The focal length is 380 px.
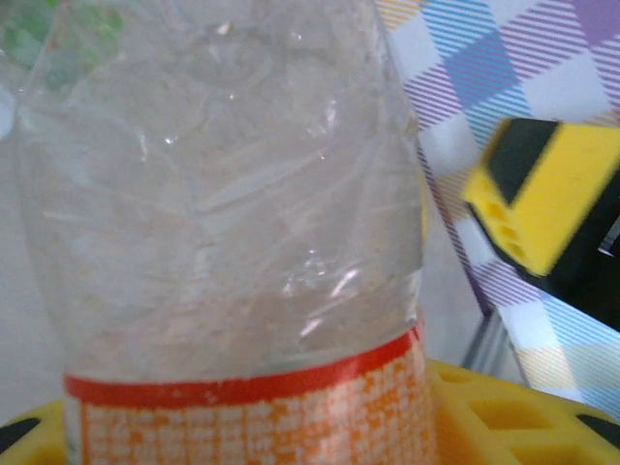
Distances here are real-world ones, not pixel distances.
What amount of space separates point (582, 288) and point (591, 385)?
67.6 centimetres

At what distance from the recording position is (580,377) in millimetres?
650

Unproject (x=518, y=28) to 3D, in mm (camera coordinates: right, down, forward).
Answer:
(309, -296, 543)

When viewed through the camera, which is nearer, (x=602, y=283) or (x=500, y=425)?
(x=500, y=425)

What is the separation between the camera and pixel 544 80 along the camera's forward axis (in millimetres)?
547

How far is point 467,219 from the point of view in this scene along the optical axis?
675mm

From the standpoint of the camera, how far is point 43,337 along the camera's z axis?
201 mm

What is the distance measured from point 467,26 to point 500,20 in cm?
4.6

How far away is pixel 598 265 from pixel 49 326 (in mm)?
259

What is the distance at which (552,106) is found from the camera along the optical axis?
0.55 m

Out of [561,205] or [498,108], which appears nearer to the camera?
[561,205]

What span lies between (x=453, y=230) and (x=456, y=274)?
113 millimetres

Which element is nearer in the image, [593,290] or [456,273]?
[593,290]

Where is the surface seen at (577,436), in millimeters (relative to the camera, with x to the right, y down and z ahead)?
(41, 31, 57)

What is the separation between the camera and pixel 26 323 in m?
0.20

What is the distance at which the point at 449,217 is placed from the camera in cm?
69.0

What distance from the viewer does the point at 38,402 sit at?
193mm
